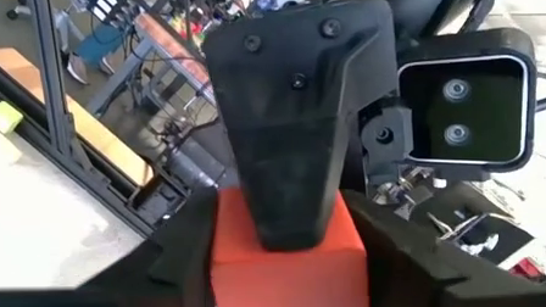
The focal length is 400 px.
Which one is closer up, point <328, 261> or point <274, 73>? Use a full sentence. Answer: Between point <274, 73> and point <328, 261>, the nearer to the camera turns out to be point <328, 261>.
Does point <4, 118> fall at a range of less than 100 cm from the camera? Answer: yes
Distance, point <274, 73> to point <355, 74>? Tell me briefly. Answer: Straight-line distance, point <274, 73> to point <355, 74>: 2.4 cm.
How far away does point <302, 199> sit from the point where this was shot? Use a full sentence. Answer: Relative to the camera, point <302, 199> sits at a depth of 8.3 cm.
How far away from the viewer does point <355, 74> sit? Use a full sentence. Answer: The distance from the camera to point <355, 74> is 12.2 cm.
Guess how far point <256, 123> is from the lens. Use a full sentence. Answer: The distance between the lens and point <256, 123> is 10.3 cm.
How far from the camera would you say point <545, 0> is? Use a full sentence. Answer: The distance between the camera and point <545, 0> comes out to 340.0 cm.
